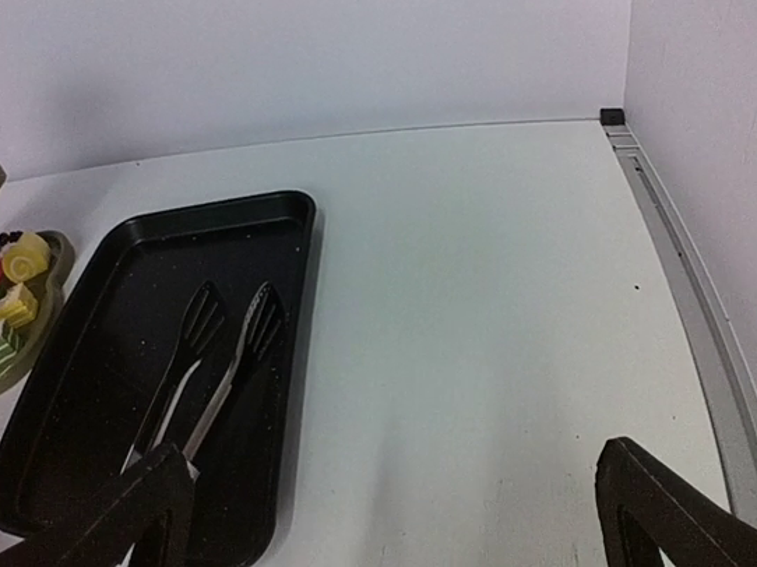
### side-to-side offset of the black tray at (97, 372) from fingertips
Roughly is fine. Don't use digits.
left twenty-five centimetres

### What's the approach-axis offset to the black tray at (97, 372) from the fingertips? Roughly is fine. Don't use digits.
nineteen centimetres

